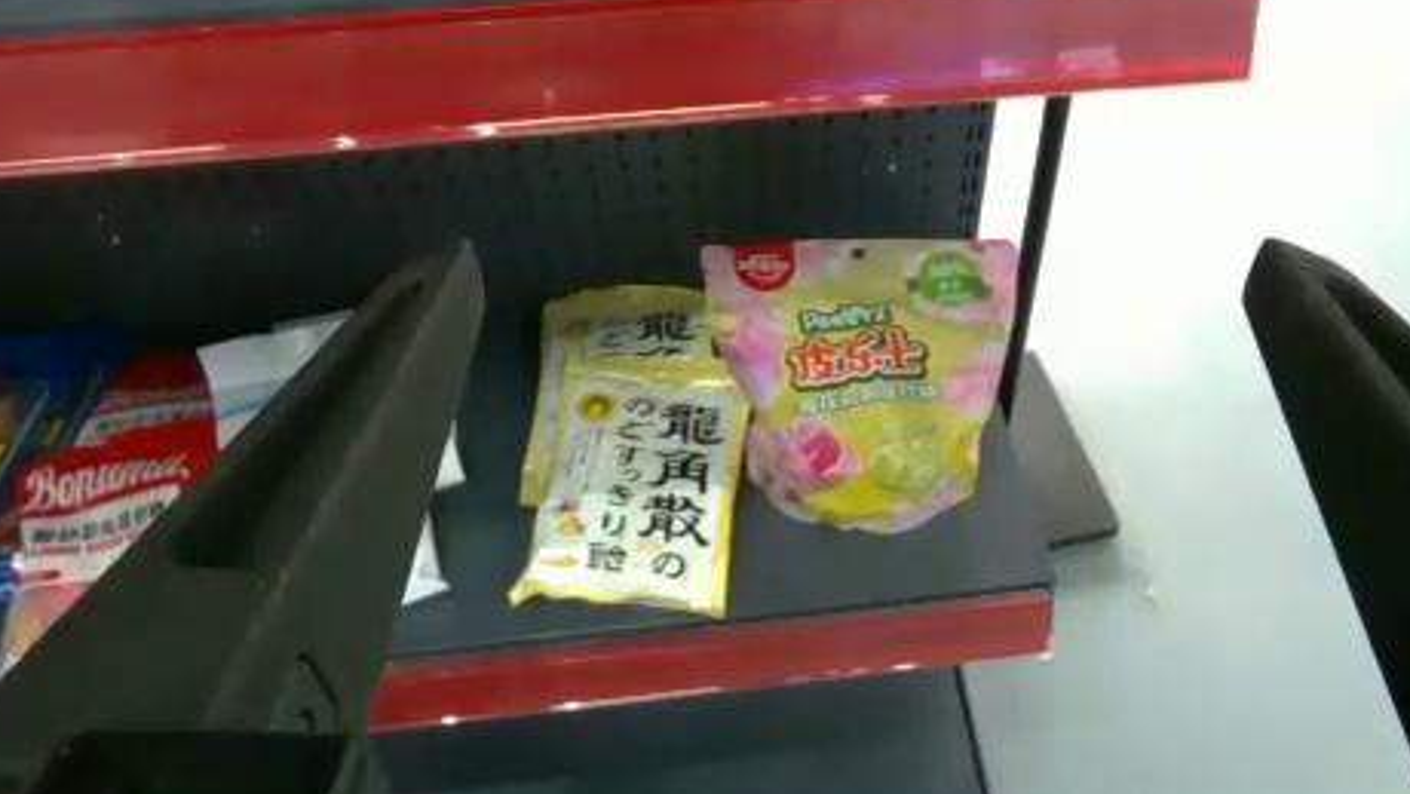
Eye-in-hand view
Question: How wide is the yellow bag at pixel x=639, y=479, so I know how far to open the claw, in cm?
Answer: Approximately 12.1 cm.

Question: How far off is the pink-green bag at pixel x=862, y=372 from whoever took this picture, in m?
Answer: Roughly 0.601 m.

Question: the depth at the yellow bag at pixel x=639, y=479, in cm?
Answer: I'd say 67.1 cm.

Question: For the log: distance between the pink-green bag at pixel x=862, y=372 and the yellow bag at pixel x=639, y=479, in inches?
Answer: About 6.9 in.

